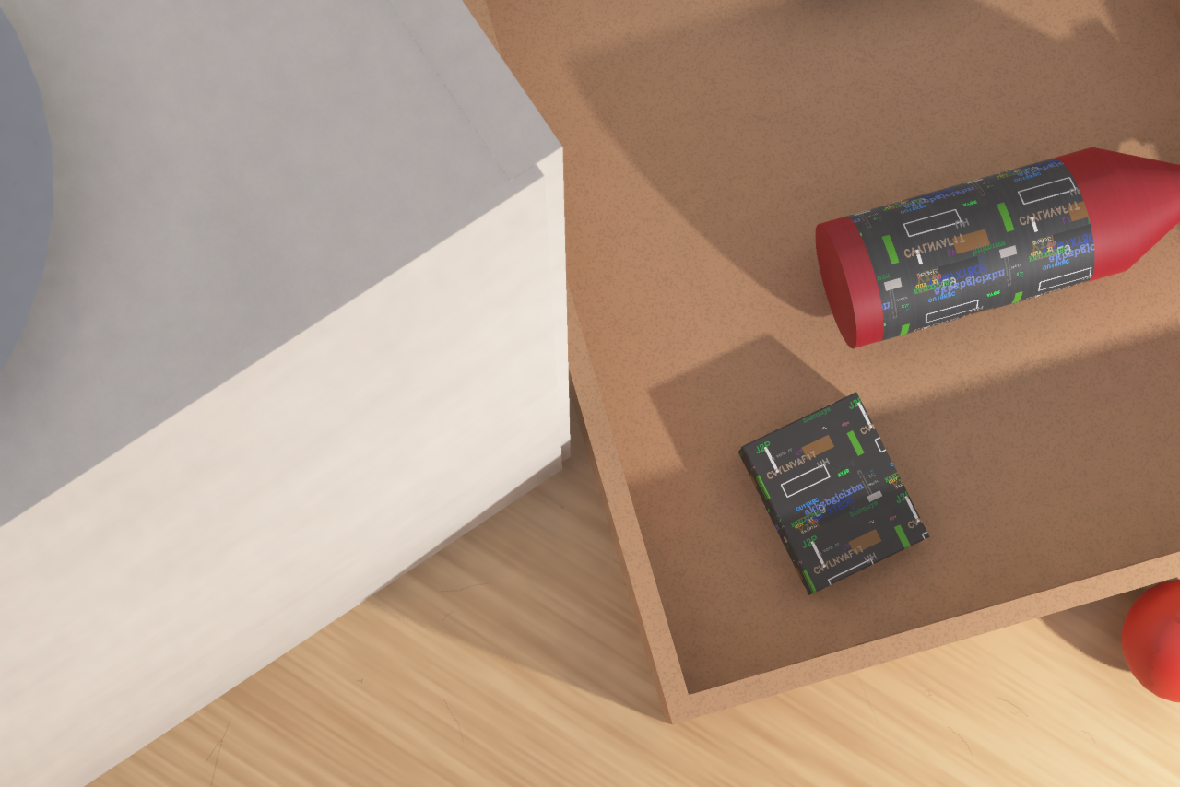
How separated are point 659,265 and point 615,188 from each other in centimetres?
5.0

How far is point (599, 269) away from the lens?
3.598 feet

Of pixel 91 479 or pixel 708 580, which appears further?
pixel 708 580

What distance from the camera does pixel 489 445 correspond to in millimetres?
830

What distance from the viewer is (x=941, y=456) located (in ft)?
3.550

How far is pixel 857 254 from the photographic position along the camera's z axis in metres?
1.029

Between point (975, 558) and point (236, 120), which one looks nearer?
point (236, 120)

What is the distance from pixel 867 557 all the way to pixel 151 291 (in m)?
0.637

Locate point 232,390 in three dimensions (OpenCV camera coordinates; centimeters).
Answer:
(-8.7, -0.1, 48.1)

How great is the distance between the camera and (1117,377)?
108.9cm

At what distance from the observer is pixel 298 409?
0.544 meters

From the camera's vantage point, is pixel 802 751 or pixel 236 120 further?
pixel 802 751

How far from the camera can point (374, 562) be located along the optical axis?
0.950 m

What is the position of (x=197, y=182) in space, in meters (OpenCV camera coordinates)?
(-0.094, -0.051, 0.477)

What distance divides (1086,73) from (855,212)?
154 mm

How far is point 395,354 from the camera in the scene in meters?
0.556

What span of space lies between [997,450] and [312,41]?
67.7cm
